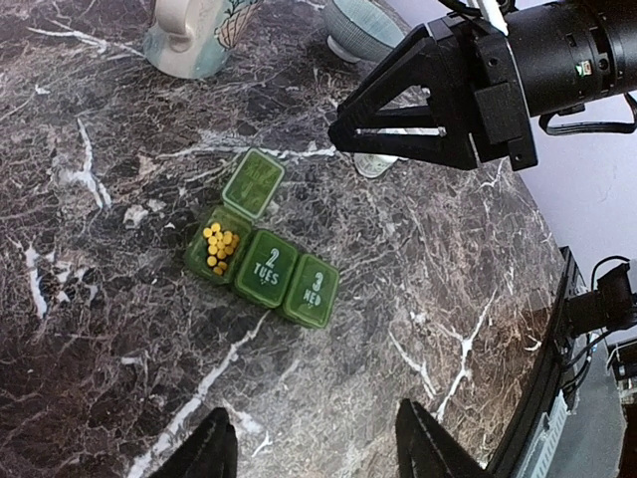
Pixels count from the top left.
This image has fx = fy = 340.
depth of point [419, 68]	0.133 m
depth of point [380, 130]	0.262 m
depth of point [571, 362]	0.386 m
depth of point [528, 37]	0.116 m
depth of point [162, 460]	0.138 m
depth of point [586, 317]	0.391 m
